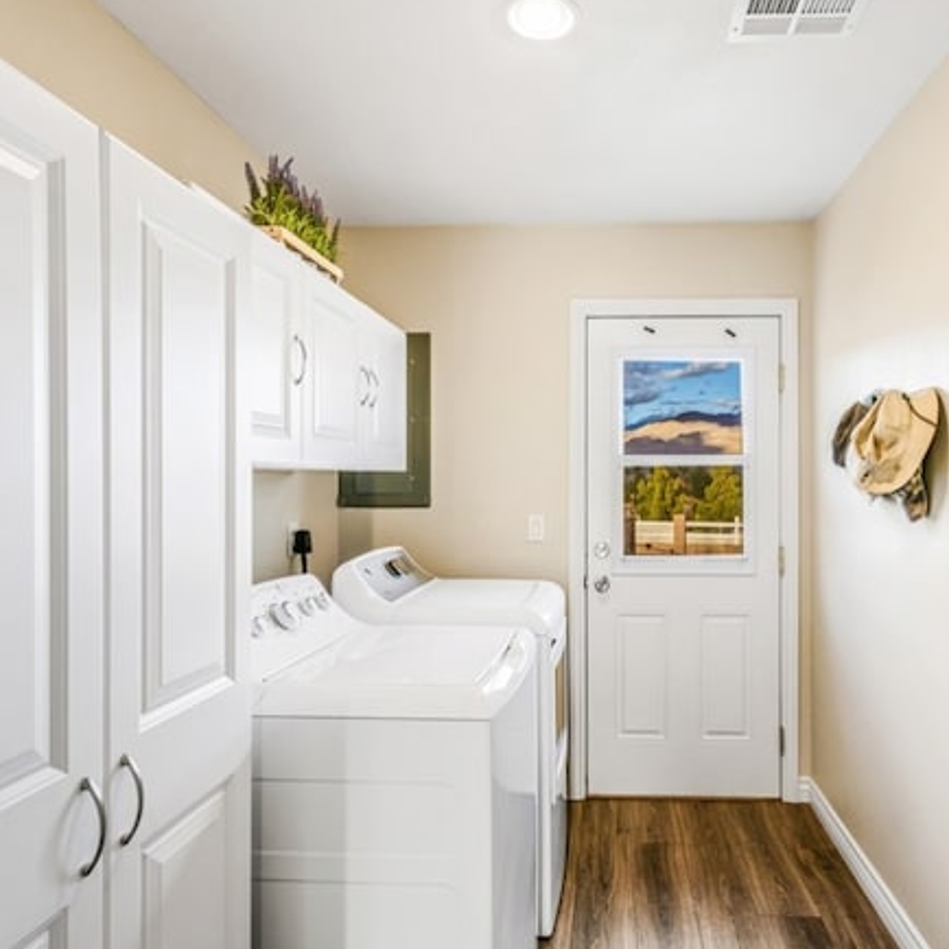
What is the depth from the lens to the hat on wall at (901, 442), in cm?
203.3
